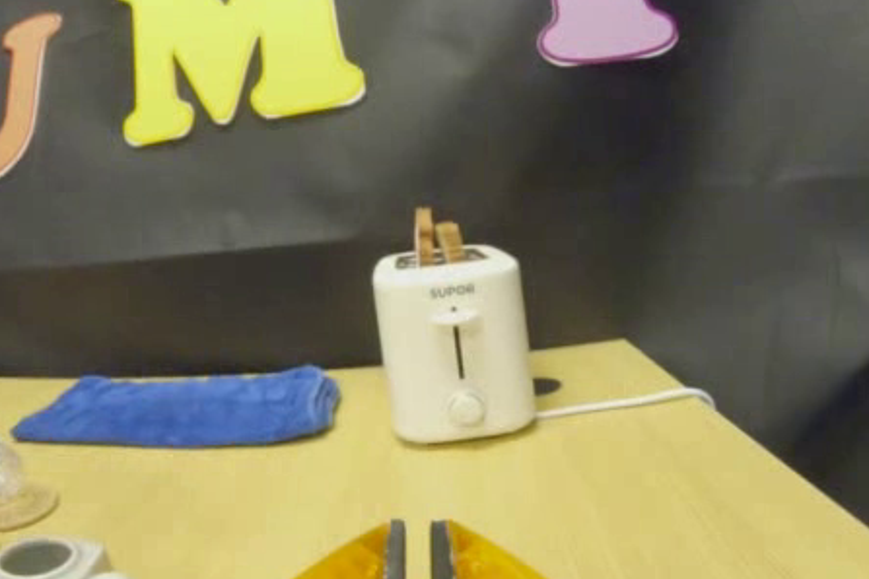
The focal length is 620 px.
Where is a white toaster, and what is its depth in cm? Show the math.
Location: (451, 304)
Edges: (382, 352), (525, 334)
Size in the image = √((525 - 382)² + (352 - 334)²) = 144 px
True size ≈ 12.1 cm
Depth = focal length · true size / size in the image = 620 · 12.1 / 144 = 52.1 cm
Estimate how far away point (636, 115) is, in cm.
66.4
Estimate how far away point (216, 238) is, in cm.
77.2
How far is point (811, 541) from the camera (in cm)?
26.1
